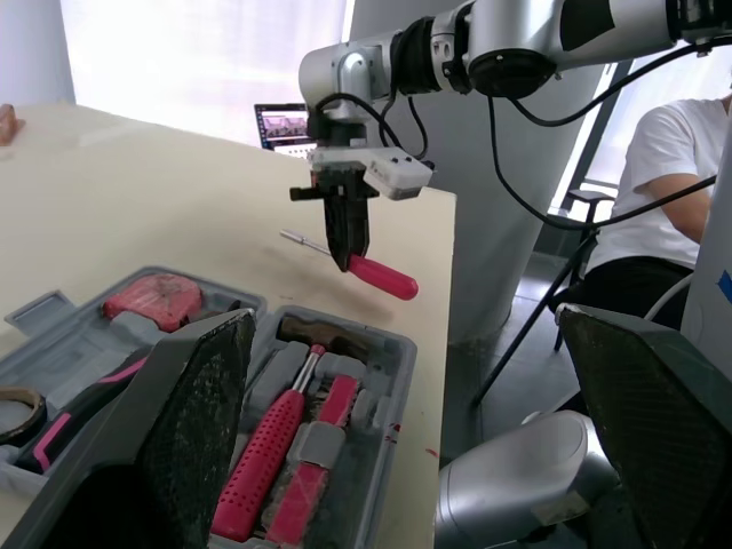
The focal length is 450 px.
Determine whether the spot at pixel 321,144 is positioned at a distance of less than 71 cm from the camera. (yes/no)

yes

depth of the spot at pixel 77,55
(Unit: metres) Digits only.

0.896

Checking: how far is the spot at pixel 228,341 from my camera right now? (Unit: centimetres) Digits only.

8.6

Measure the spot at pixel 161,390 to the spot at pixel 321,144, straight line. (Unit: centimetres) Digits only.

34.6

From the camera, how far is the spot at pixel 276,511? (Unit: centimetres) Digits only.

21.9

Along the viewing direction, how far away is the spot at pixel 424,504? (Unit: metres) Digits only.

0.256

